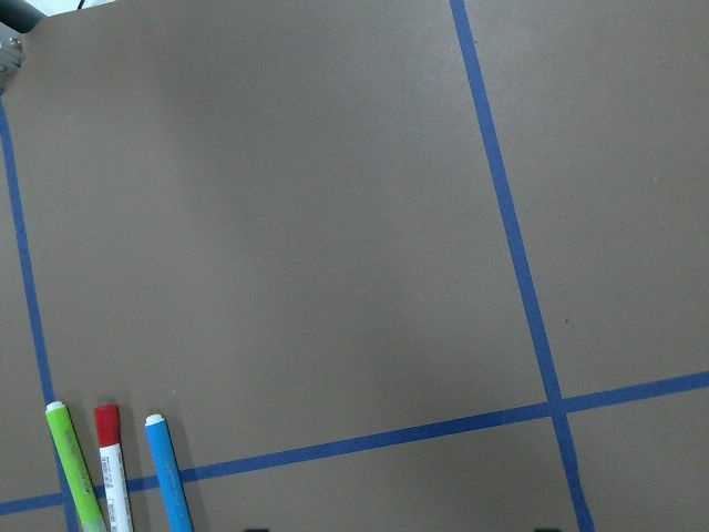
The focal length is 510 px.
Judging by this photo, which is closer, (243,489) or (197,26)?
(243,489)

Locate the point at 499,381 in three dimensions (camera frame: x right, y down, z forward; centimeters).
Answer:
(10.3, 8.4, 36.4)

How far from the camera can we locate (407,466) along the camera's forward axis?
1.220 ft

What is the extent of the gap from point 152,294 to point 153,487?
15.4 centimetres

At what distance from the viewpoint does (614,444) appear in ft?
1.141

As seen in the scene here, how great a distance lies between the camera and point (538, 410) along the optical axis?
1.174 ft

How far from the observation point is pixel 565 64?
0.368m

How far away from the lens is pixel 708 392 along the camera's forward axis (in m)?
0.339

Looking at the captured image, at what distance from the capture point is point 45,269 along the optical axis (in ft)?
1.429

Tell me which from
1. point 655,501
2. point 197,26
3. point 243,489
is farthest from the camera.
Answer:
point 197,26

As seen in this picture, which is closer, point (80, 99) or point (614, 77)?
point (614, 77)

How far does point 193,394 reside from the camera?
1.329ft

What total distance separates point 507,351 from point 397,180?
14.9cm

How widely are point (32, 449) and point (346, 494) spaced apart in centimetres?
27.1

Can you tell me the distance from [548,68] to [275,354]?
0.294 metres

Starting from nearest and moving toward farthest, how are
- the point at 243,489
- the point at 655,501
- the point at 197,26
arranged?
the point at 655,501 < the point at 243,489 < the point at 197,26

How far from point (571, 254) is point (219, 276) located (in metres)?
0.264

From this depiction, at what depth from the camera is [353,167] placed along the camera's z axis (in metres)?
0.392

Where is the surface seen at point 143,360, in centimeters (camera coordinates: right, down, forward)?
(-17.2, 7.8, 41.5)

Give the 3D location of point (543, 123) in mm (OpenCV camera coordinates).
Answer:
(136, -102, 369)

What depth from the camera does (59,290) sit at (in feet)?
1.418

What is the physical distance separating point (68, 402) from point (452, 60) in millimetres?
414

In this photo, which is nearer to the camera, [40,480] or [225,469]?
[225,469]
